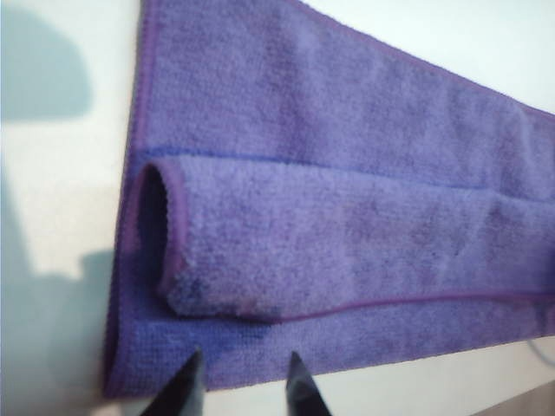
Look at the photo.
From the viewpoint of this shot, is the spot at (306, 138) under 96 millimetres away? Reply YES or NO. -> NO
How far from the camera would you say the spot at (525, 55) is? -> Estimated at 240 millimetres.
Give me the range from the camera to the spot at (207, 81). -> 139 millimetres from the camera.
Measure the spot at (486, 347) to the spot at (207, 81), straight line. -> The distance is about 239 millimetres.
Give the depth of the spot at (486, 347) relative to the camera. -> I'd say 257 millimetres.
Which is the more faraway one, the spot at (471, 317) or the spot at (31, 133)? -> The spot at (471, 317) is the more distant one.
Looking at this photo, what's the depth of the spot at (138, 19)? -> Depth: 125 millimetres.
